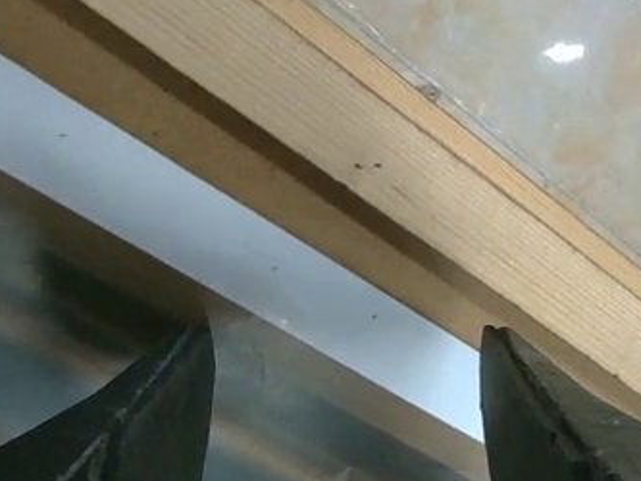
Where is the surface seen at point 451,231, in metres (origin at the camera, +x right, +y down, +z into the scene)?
(0.022, -0.001, 0.139)

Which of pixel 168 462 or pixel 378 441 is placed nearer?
pixel 168 462

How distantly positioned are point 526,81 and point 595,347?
5.1 centimetres

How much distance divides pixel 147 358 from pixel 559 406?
0.062m

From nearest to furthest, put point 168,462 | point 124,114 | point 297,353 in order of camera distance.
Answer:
point 168,462, point 124,114, point 297,353

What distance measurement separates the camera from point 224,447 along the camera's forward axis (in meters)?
0.165

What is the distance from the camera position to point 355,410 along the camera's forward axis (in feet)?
0.548

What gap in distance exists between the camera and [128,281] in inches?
5.80

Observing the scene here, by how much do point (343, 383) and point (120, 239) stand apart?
5.2 cm

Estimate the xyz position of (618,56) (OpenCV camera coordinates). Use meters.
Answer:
(0.057, -0.035, 0.155)

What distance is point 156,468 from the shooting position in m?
0.109

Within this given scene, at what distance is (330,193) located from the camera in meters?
0.148

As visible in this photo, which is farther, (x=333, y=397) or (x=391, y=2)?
(x=333, y=397)

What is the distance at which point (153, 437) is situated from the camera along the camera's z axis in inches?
4.18

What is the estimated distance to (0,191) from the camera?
0.450 ft

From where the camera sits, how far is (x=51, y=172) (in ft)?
0.450

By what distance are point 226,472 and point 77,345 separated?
0.133ft

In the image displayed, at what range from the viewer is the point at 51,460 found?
0.290 ft

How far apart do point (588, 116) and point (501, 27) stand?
2.6 cm

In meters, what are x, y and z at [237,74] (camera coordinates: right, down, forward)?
(-0.012, -0.025, 0.123)

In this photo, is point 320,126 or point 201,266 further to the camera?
point 201,266

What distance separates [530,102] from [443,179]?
3.2cm

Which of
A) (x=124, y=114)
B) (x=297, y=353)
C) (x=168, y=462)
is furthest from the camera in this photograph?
(x=297, y=353)
